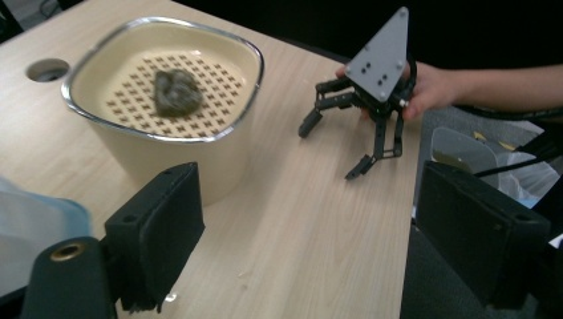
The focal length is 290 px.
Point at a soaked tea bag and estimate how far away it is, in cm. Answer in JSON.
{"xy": [178, 96], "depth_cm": 24.6}
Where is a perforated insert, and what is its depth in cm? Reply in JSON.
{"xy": [129, 110], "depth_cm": 24.7}
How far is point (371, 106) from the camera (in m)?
0.346
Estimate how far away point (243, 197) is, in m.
0.329
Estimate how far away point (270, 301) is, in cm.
27.3
